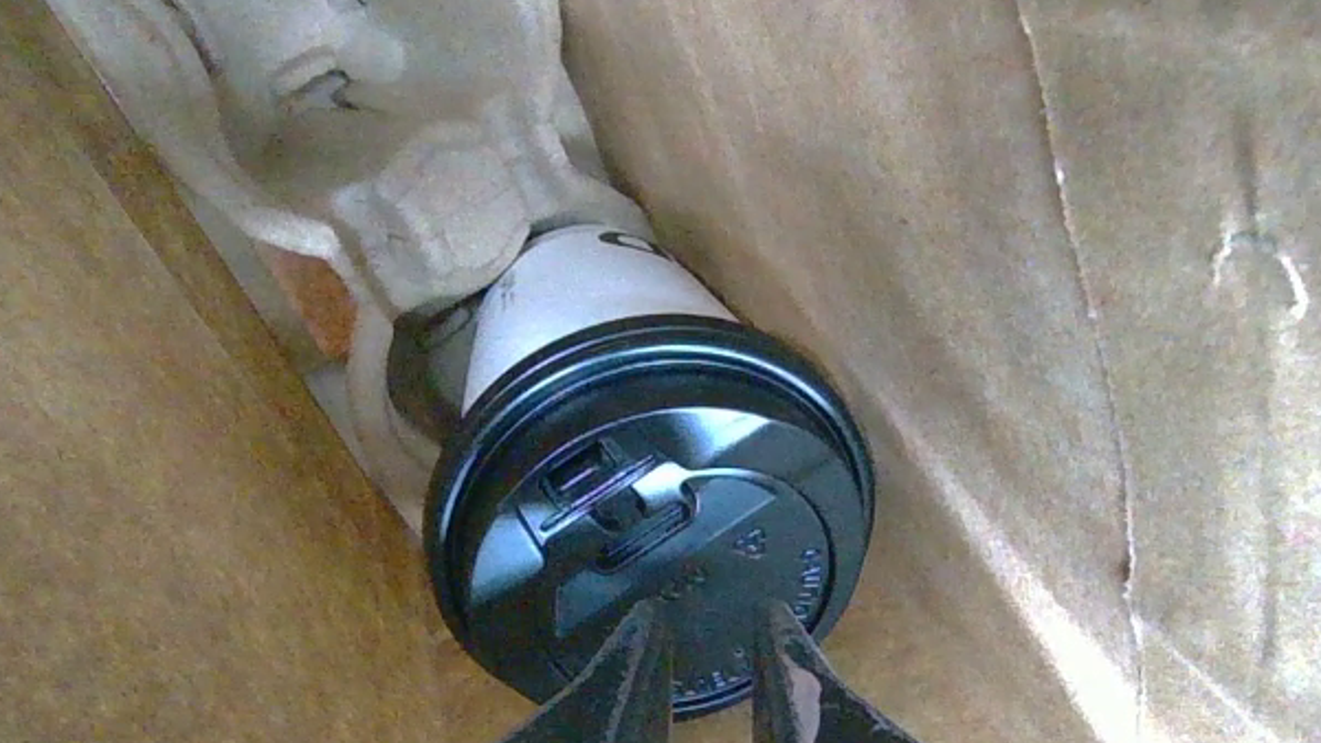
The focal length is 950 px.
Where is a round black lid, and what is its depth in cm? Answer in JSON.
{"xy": [656, 471], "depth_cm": 17.3}
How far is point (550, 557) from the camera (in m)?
0.176
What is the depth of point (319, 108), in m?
0.208
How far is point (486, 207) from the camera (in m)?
0.218
